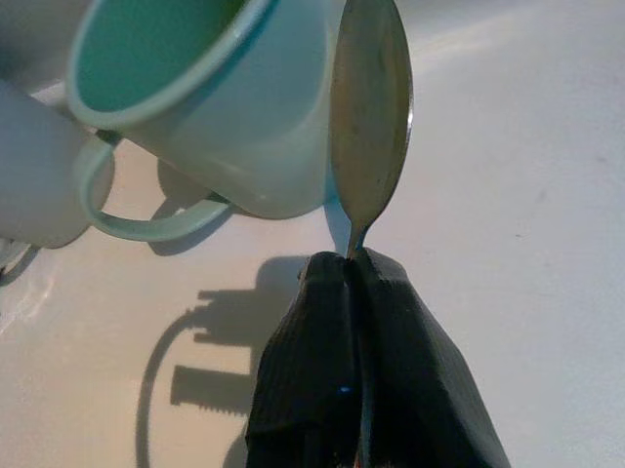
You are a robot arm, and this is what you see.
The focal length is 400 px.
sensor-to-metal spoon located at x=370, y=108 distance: 107 mm
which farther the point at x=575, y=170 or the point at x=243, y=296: the point at x=243, y=296
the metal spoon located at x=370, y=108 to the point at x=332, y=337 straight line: 67 mm
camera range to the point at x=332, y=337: 65 mm
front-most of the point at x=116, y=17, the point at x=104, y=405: the point at x=116, y=17
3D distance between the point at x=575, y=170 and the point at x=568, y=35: 53 mm
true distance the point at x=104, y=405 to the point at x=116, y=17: 166 mm
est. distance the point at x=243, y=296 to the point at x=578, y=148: 134 mm
